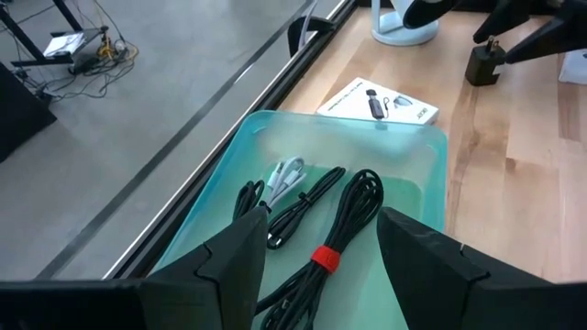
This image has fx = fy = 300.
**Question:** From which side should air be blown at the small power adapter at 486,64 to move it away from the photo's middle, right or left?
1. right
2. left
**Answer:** 2.

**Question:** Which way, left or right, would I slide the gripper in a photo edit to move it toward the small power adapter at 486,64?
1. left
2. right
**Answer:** 2.

